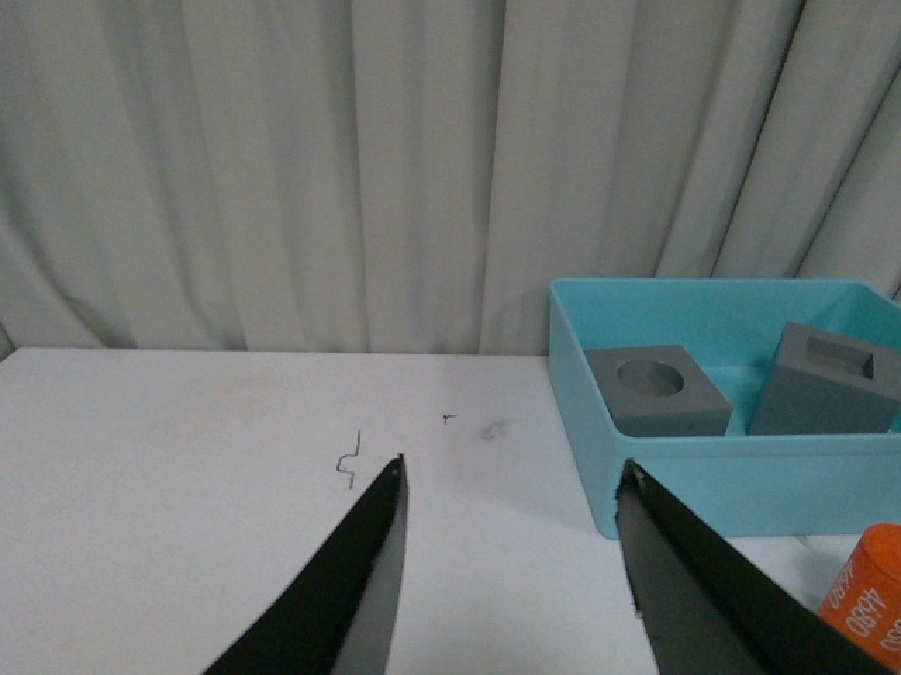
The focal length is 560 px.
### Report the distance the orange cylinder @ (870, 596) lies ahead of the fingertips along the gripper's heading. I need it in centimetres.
11.4 cm

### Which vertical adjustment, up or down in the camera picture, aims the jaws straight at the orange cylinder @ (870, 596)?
down

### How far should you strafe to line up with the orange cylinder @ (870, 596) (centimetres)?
21.7 cm to the right

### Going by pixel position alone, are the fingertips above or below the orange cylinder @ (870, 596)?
above

